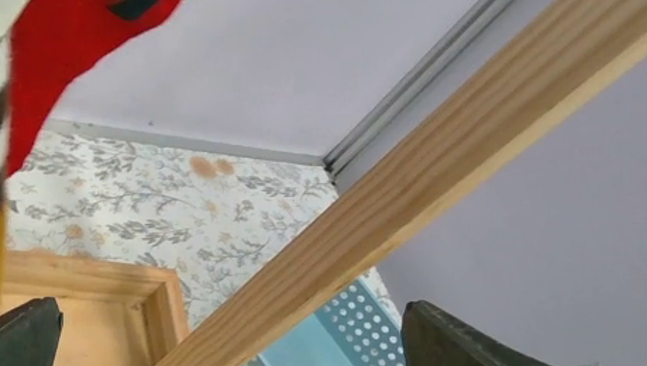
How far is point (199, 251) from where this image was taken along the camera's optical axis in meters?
0.694

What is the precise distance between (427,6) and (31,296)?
24.30 inches

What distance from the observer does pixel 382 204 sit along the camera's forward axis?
0.371m

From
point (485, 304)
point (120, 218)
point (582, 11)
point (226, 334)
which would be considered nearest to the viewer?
point (582, 11)

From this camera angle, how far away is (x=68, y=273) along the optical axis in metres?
0.507

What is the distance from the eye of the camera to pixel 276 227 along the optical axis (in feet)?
2.692

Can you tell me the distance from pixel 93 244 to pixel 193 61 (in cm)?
25.6

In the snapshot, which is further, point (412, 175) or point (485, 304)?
point (485, 304)

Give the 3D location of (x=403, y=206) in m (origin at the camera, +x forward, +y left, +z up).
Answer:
(0.360, -0.045, -0.014)

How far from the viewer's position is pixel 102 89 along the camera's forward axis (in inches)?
27.16

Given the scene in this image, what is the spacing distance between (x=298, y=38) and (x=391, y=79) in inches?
8.47

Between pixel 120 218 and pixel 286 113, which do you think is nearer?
pixel 120 218

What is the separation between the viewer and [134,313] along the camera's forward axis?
1.860ft

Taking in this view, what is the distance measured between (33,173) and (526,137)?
49.5 centimetres

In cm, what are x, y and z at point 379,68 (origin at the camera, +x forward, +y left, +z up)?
(90.7, -7.7, 16.3)

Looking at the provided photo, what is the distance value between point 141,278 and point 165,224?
139 mm

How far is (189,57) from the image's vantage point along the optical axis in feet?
2.345

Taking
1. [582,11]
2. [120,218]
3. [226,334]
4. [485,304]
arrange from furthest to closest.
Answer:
[485,304] → [120,218] → [226,334] → [582,11]

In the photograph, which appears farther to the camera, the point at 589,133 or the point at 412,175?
the point at 589,133

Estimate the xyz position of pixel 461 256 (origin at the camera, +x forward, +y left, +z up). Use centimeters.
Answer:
(88.8, -19.3, -10.7)

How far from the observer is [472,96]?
0.339 m

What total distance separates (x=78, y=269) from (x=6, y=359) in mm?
436

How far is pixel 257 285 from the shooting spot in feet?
1.439
